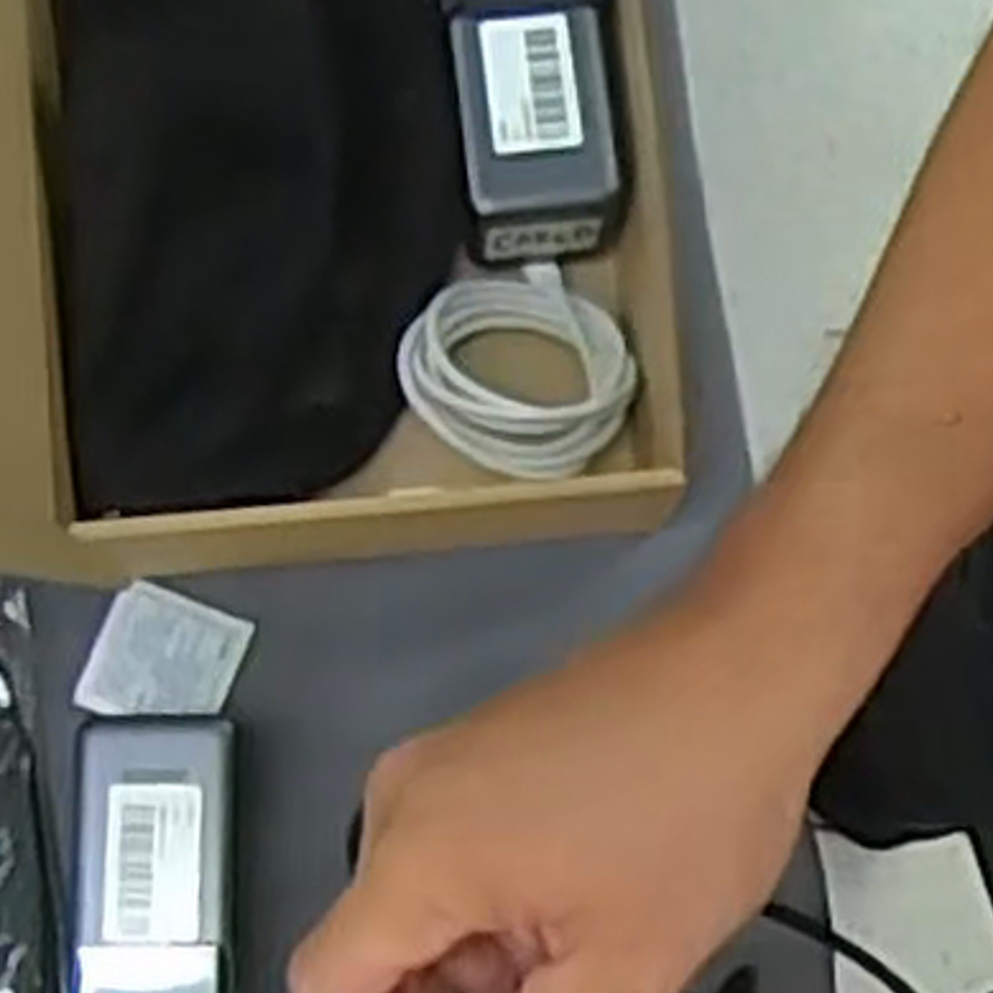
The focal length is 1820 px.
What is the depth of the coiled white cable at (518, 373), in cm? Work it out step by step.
Endpoints: (398, 373), (639, 373)
Actual size ≈ 8.4 cm
Size in pixels = 639 - 398 = 241 px
Depth = focal length * actual size / size in pixels = 1820 * 8.4 / 241 = 63.4 cm
